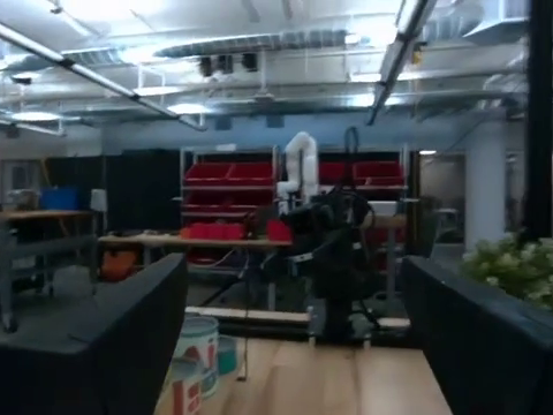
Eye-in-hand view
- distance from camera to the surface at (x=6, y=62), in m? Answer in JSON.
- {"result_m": 3.60}
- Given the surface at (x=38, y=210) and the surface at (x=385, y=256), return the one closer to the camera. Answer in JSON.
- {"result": "surface at (x=385, y=256)"}
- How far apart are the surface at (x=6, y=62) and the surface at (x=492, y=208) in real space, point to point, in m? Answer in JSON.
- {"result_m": 5.46}
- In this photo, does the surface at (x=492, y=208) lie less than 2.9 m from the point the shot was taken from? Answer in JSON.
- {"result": false}
